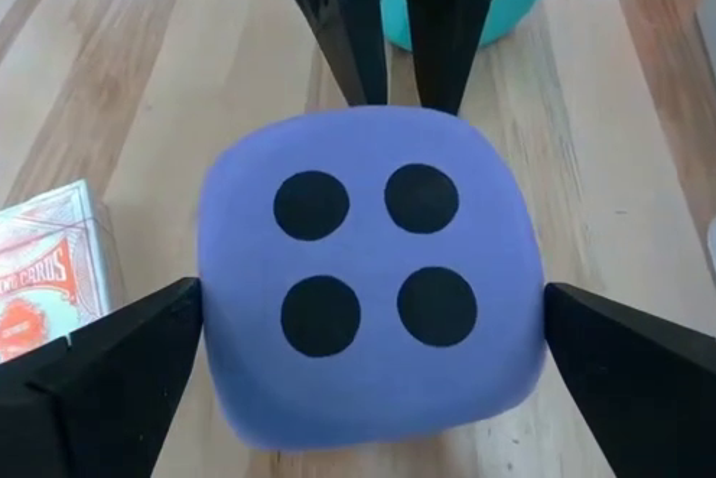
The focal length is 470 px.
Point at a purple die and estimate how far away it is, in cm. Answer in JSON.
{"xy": [367, 276], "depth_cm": 10.2}
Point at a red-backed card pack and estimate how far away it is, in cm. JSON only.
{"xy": [15, 298], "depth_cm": 17.4}
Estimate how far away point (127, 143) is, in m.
0.233
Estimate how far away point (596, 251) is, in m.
0.195
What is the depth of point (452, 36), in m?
0.137
